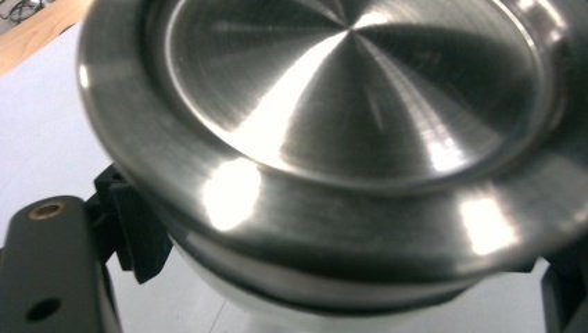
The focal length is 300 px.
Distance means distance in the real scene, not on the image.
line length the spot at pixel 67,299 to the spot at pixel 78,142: 246 mm
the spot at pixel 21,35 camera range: 370 mm
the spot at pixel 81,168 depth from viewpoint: 234 mm
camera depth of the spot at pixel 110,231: 77 mm
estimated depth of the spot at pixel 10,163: 238 mm
